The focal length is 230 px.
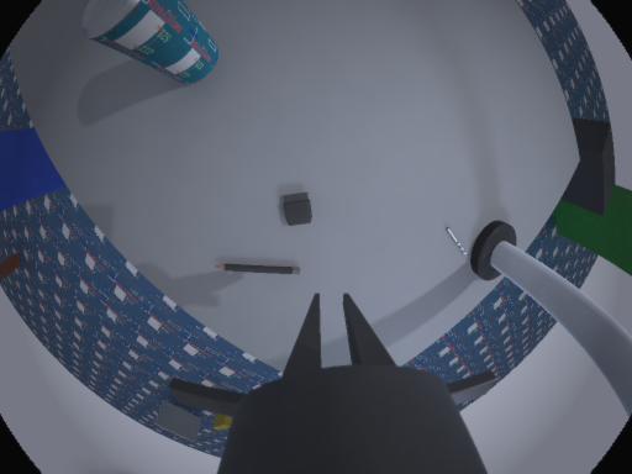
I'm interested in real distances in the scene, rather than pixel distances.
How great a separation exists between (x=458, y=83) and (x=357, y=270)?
0.837 ft

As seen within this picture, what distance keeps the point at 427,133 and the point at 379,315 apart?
230 millimetres

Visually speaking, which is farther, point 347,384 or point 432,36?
point 432,36

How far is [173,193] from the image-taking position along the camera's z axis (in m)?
0.198

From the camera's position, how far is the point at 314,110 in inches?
7.30

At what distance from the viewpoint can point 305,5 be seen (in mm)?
140

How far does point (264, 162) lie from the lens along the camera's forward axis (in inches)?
7.83

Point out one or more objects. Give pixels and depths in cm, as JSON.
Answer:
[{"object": "can", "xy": [164, 51], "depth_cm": 8.8}, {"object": "pen", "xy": [261, 269], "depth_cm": 23.0}, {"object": "plug", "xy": [298, 209], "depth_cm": 21.0}]

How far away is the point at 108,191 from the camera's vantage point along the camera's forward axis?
0.603 ft

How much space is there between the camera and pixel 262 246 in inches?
9.00

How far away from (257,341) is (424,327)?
249 mm

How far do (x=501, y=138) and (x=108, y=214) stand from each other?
20.20 inches

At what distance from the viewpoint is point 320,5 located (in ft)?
0.462

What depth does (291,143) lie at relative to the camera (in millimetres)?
195

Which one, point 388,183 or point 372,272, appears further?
point 372,272

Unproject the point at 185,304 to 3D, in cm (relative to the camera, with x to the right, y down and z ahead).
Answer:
(-16.7, 8.6, 24.7)

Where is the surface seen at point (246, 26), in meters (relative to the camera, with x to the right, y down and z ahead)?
(-0.068, -0.206, 0.144)

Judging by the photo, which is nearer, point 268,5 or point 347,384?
point 347,384
